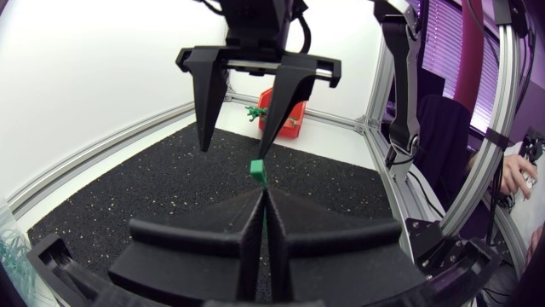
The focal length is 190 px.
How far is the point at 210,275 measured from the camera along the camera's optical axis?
0.03 meters

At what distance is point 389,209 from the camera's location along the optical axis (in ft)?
1.08

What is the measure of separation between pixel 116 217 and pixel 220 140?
13.38 inches

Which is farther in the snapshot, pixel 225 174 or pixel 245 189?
pixel 225 174

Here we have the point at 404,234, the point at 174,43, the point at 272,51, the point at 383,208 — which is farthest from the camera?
the point at 174,43

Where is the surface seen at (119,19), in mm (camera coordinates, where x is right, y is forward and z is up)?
(-378, 322, 313)

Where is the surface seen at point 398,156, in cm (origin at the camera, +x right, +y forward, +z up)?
(34.1, 40.4, -4.4)

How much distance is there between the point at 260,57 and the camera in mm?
162

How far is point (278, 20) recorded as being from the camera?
134 millimetres

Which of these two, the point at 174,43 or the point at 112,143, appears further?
the point at 174,43

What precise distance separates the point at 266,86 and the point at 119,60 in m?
0.65

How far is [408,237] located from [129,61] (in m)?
0.75

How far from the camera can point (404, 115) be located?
364mm

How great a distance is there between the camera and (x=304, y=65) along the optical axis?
151mm

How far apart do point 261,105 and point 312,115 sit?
0.33 meters

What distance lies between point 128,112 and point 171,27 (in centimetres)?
31.7

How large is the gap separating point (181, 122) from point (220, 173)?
1.115 ft

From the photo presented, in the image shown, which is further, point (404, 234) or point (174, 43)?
point (174, 43)

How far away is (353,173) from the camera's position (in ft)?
1.47

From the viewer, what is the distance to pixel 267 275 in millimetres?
200

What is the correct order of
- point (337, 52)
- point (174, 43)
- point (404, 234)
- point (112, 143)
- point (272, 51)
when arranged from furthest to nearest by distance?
point (337, 52) > point (174, 43) > point (112, 143) > point (404, 234) > point (272, 51)

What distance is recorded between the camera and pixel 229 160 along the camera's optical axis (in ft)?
1.43

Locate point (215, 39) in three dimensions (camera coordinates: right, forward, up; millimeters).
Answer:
(-224, 789, 459)
